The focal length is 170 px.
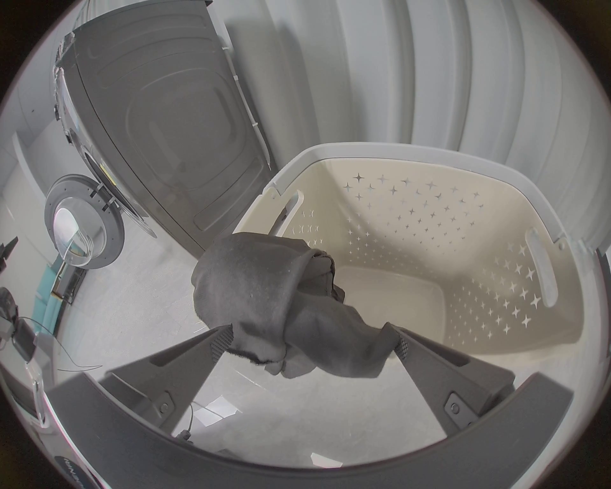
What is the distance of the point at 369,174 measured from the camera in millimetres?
253

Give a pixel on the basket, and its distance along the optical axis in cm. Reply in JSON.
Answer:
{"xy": [413, 152], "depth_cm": 20.3}

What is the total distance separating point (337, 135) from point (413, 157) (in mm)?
423

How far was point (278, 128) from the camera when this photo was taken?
1.828ft

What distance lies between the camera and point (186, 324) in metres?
0.491

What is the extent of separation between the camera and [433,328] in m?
0.330

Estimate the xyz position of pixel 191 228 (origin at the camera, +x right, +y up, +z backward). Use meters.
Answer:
(-0.265, 0.036, -0.336)

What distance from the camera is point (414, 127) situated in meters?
0.412

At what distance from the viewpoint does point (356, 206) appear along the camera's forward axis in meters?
0.307

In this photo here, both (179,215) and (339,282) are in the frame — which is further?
(339,282)

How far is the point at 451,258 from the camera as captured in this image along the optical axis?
0.928ft

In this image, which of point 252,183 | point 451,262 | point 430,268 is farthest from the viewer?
point 252,183

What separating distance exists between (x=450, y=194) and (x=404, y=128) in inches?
14.66

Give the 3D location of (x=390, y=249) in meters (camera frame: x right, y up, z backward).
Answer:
(0.196, -0.012, -0.360)

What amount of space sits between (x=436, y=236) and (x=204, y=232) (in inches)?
20.25

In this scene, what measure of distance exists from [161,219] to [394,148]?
17.43 inches

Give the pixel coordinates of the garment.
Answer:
(274, 293)

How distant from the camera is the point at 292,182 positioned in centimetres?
23.4

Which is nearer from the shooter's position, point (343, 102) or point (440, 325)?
point (440, 325)
